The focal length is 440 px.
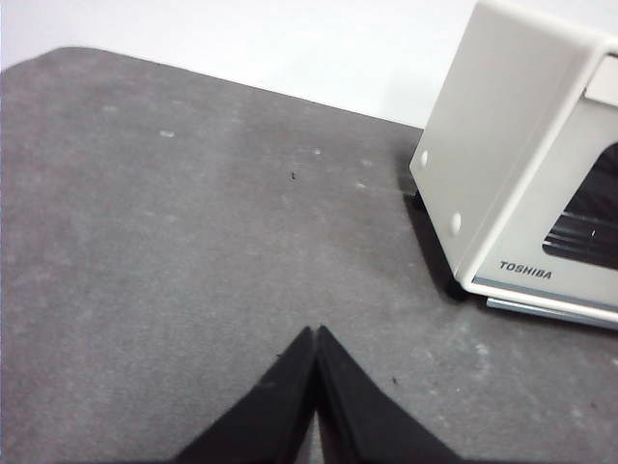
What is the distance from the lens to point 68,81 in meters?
0.53

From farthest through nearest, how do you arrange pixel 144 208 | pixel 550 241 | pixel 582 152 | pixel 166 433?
1. pixel 144 208
2. pixel 550 241
3. pixel 582 152
4. pixel 166 433

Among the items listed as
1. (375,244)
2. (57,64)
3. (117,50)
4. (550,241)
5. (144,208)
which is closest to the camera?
(550,241)

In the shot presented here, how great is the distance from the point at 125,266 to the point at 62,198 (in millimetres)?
94

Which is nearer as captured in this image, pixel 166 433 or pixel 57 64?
pixel 166 433

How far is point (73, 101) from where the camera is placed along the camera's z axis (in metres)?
0.49

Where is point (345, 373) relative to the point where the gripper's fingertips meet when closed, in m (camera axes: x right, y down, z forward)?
(0.005, 0.000, -0.032)

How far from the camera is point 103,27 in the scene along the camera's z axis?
25.67 inches

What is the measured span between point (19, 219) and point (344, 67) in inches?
20.68

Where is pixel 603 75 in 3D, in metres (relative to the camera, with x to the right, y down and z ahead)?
(0.159, -0.087, 0.243)

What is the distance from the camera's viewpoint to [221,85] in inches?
26.36

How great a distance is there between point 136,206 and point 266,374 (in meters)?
0.30

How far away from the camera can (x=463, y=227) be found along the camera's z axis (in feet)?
1.11

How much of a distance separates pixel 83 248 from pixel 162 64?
0.47m

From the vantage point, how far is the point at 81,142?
421 millimetres

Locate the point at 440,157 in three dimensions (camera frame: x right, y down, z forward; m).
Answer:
(0.118, -0.071, 0.415)

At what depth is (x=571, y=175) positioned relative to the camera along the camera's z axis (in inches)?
10.98

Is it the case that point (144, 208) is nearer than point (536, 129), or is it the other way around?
point (536, 129)

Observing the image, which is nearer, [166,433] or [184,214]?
[166,433]

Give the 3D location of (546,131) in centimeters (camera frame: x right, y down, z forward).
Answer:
(13.9, -6.1, 26.7)

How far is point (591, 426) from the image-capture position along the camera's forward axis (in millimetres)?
289

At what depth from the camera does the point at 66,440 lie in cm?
19.9

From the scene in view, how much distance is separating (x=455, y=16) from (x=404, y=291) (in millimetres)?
497

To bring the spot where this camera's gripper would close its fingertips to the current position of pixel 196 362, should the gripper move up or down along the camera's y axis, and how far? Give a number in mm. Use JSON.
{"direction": "down", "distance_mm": 44}

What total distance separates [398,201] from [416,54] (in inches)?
12.51

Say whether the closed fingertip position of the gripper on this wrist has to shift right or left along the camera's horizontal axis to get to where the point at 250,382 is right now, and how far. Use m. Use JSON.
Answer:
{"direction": "left", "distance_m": 0.038}

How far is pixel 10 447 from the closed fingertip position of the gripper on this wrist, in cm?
16.3
